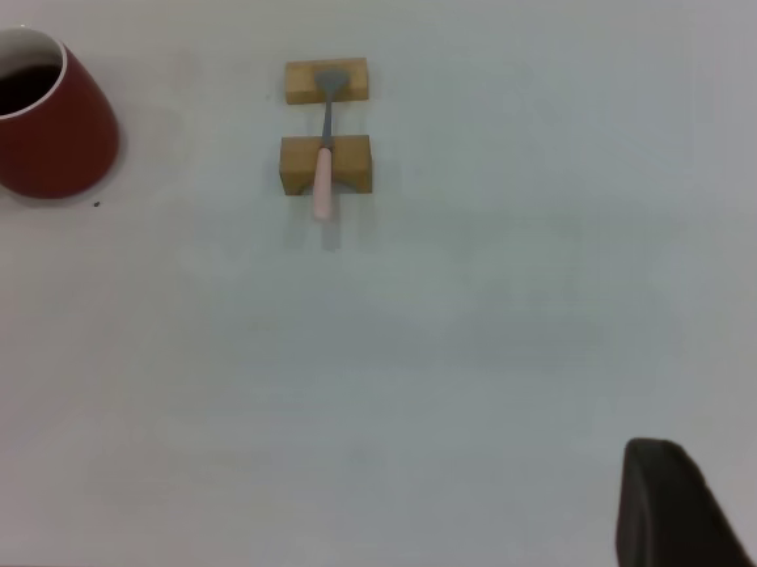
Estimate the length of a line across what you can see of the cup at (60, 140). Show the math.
Real size ≈ 10.6 cm
Edge pixels: (60, 42), (60, 198)
Size in pixels = 198 - 42 = 156 px
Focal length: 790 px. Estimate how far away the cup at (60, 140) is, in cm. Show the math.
Distance from the camera = focal length * real size / size in pixels = 790 * 10.6 / 156 = 53.7 cm
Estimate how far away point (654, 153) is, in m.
0.577
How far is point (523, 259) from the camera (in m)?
0.536
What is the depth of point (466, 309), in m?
0.519
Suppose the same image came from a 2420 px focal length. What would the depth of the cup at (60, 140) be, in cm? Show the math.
Distance from the camera = focal length * real size / size in pixels = 2420 * 10.6 / 156 = 164.4 cm
